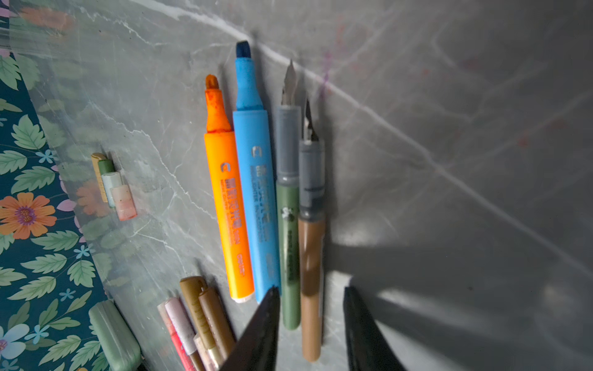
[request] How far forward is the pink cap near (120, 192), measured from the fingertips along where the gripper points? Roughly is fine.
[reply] 14 centimeters
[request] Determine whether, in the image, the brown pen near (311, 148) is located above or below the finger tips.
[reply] above
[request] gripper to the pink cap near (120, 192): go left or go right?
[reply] left
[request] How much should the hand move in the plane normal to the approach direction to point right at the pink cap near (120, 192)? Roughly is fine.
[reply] 21 centimeters left and 3 centimeters down
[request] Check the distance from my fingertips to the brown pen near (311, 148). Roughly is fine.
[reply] 6 centimeters
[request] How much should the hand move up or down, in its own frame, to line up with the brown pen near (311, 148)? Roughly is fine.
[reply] 6 centimeters up
